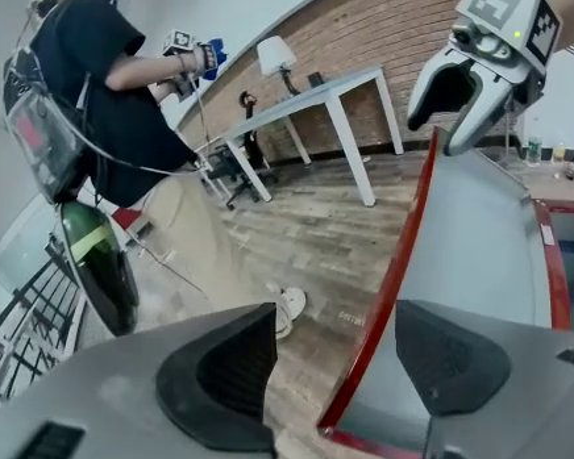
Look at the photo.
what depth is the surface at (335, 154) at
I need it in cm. 199.2 cm
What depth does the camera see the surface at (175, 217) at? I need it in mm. 530 mm
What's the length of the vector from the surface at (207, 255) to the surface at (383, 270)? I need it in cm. 70.9 cm
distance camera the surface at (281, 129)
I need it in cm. 222.7 cm
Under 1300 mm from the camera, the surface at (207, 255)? yes
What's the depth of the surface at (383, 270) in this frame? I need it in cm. 82.3 cm
